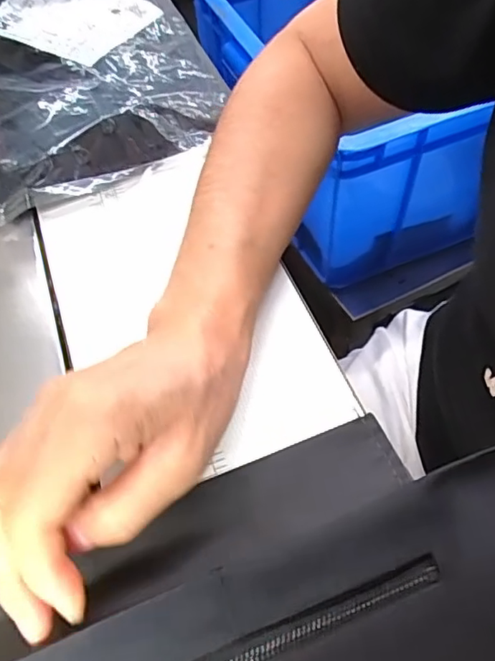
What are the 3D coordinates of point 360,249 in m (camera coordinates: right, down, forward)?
(0.117, -0.085, 0.582)

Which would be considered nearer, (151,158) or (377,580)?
(377,580)

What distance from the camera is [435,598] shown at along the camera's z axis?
0.21m

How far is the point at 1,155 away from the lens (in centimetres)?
32.0

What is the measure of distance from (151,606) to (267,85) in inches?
10.19

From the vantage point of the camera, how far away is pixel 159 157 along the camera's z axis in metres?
0.34

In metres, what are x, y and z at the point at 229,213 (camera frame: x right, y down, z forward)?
(-0.009, -0.056, 0.263)

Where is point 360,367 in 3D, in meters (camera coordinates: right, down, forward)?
(0.093, 0.030, 0.467)

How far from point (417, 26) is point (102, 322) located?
0.25 m

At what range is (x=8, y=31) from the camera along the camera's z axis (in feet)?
1.17

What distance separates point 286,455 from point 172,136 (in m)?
0.21

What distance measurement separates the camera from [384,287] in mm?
610

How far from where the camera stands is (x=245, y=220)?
26.1 cm

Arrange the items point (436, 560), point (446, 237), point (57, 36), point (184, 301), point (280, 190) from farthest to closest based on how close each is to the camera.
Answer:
point (446, 237), point (57, 36), point (280, 190), point (184, 301), point (436, 560)

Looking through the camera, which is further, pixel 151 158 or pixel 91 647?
pixel 151 158

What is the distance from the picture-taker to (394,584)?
20.9 cm

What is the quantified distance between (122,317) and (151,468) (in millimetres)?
195

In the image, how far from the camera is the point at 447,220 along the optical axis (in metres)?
0.60

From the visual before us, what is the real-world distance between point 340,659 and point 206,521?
68 mm

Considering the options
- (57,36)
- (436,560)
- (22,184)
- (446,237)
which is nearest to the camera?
(436,560)

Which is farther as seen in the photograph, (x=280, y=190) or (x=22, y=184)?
(x=22, y=184)

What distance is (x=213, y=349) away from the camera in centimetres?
22.3

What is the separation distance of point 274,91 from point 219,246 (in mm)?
106
